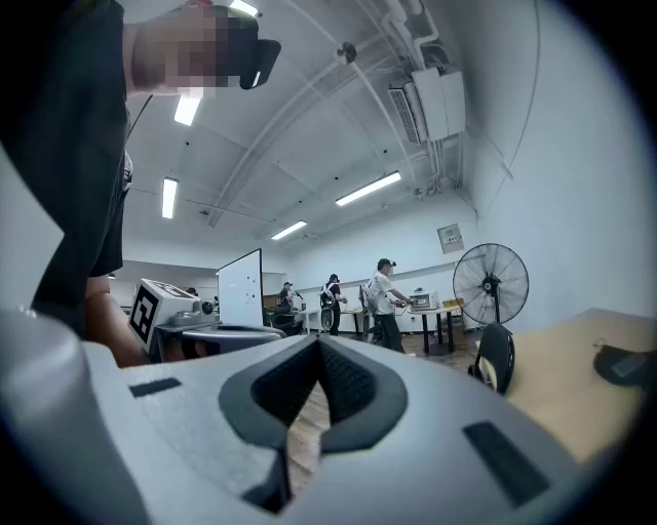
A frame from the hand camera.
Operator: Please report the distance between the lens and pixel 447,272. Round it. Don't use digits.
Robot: nine feet
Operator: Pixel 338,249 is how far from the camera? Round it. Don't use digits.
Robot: fifteen feet
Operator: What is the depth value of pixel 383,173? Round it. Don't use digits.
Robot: eight feet
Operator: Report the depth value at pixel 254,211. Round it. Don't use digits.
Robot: twelve feet
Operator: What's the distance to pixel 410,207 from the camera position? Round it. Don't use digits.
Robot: eleven feet
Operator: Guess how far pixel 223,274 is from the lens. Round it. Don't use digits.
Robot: seven feet
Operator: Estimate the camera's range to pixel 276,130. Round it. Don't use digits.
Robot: six feet
